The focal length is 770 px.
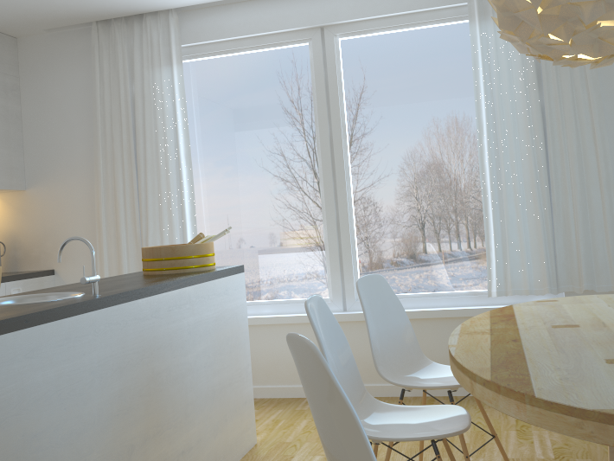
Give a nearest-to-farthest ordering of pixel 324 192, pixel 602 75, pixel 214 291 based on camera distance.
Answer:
pixel 214 291 → pixel 602 75 → pixel 324 192

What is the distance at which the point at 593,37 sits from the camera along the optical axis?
2373 millimetres

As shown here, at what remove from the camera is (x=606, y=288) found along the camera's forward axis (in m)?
4.62

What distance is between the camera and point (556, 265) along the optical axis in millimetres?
4680

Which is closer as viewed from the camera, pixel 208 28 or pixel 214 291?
pixel 214 291

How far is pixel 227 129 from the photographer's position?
532 centimetres

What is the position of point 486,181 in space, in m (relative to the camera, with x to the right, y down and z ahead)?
(1.11, -0.31, 4.80)

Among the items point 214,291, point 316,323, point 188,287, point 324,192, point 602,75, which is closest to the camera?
point 316,323

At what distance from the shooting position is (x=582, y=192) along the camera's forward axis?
464 cm

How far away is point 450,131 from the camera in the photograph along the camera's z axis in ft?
16.3

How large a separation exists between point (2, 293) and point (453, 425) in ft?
11.3

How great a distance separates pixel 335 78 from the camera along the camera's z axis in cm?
510

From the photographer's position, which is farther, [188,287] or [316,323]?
[188,287]

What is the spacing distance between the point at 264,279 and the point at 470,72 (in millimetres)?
1946

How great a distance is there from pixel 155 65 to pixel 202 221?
3.77 ft

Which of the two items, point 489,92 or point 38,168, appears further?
point 38,168

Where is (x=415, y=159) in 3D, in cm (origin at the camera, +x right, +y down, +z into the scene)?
(71, -47, 503)

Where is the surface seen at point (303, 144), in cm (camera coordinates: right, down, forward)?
(-2, -59, 520)

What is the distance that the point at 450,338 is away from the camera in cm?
263

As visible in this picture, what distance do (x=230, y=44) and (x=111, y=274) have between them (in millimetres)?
1822

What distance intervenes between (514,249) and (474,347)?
241cm

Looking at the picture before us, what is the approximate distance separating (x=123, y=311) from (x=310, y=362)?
49.3 inches

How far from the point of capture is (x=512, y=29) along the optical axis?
251 centimetres
